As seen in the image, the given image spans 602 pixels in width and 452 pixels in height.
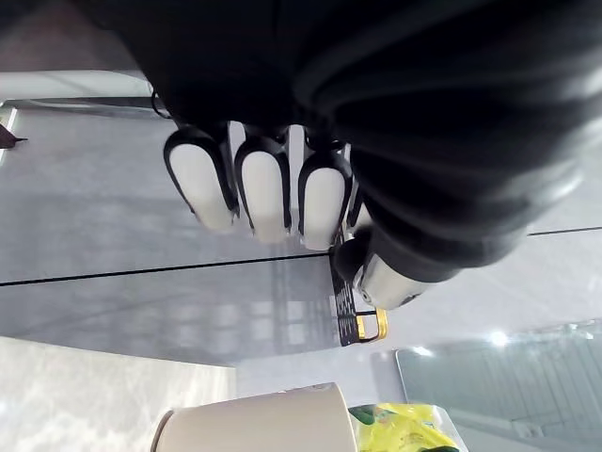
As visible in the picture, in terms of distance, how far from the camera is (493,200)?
62 millimetres

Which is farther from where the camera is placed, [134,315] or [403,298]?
[134,315]

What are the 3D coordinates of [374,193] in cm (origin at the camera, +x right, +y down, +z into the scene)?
(1.6, -1.1, 7.1)

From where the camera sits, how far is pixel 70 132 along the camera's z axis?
2.117ft

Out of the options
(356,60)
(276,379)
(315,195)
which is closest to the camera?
(356,60)

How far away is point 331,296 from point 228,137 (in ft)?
1.67

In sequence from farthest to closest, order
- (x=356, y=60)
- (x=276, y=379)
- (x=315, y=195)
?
1. (x=276, y=379)
2. (x=315, y=195)
3. (x=356, y=60)

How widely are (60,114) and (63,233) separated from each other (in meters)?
0.32

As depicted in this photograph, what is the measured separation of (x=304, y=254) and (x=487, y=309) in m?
0.41

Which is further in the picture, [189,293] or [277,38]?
[189,293]

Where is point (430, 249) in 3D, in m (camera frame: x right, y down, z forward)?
(0.032, 0.003, 0.075)

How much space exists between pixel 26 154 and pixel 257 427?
2.553ft

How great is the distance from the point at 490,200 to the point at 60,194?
75.8cm

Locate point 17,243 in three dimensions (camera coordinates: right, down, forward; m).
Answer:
(-0.546, 0.010, 0.528)

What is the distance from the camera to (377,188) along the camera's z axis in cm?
6.9

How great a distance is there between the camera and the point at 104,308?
19.92 inches

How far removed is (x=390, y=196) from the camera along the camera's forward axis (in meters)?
0.07

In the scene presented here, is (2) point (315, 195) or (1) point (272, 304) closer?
(2) point (315, 195)

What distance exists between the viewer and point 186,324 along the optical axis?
516 mm

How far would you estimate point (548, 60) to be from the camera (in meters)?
0.04

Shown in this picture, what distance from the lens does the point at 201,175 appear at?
0.10m

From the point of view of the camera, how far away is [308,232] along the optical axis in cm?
10.6

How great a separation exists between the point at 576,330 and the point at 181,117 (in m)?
0.85
